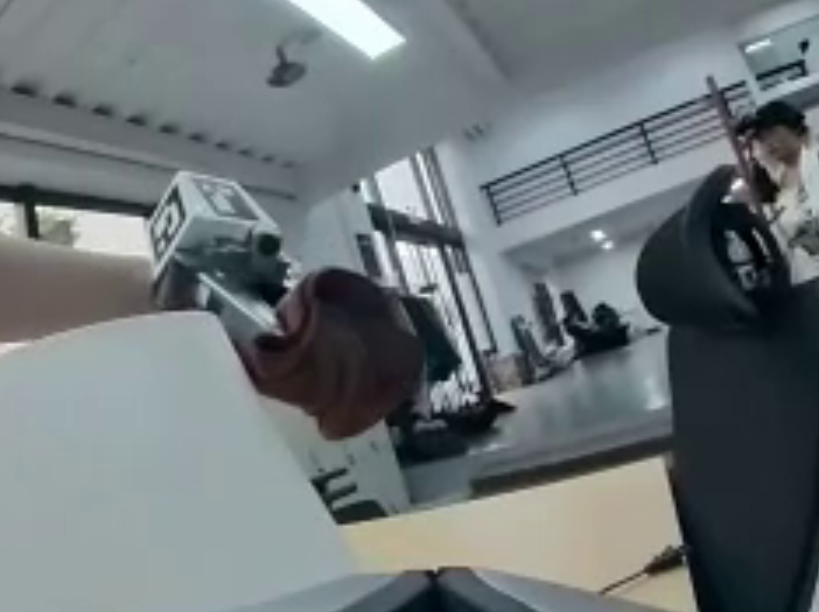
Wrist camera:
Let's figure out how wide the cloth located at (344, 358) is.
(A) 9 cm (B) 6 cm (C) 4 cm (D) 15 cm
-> A
